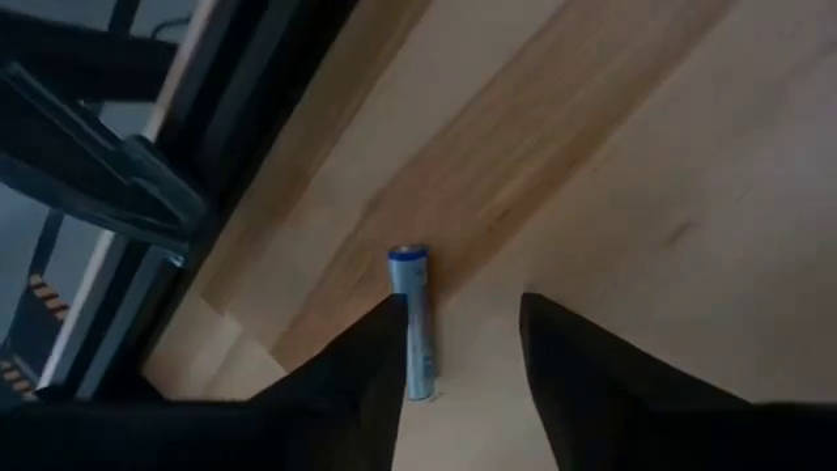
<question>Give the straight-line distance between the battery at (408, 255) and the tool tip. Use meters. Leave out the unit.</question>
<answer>0.020</answer>
